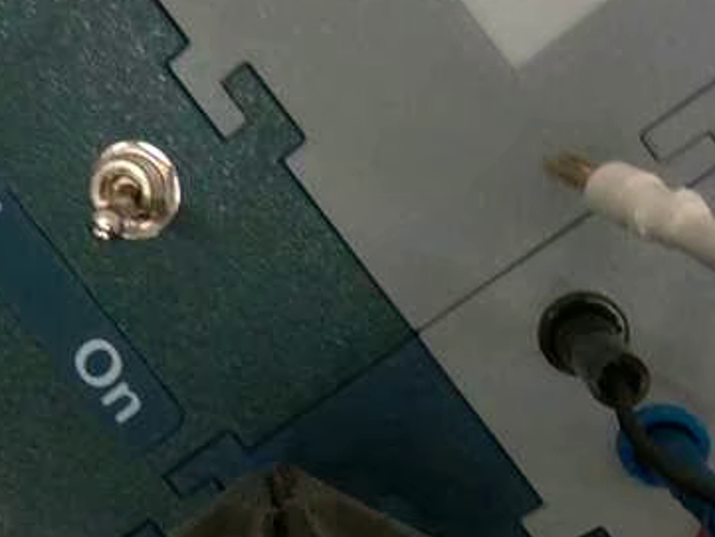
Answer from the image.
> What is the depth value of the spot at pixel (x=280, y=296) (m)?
The camera is 0.148 metres from the spot at pixel (x=280, y=296).
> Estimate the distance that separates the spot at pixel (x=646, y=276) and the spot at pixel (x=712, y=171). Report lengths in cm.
About 1.8 centimetres apart.
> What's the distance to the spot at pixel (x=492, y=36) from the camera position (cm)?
About 14.0 centimetres from the camera.
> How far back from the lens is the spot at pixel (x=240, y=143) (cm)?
Close to 14.5 centimetres.
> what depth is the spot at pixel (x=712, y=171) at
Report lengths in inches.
About 5.5 inches.
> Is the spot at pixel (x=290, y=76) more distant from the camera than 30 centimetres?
No.
